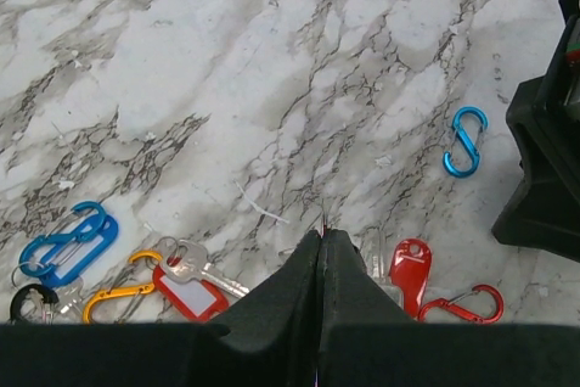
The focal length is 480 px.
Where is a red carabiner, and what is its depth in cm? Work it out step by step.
Position in the image: (449, 306)
Edge pixels: (424, 304), (504, 304)
Apparent span = 504 - 424 = 80 px
Physical span ≈ 4.7 cm
Distance = focal length × physical span / apparent span = 480 × 4.7 / 80 = 28.2 cm
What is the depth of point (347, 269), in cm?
10.7
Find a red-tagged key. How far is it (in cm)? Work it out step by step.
Position in the image: (411, 261)
Edge pixels: (403, 300), (416, 239)
Apparent span = √((416 - 403)² + (300 - 239)²) = 62 px
Physical span ≈ 3.7 cm
Distance = focal length × physical span / apparent span = 480 × 3.7 / 62 = 28.6 cm
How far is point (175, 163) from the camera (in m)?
0.292
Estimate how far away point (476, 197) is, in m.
0.300
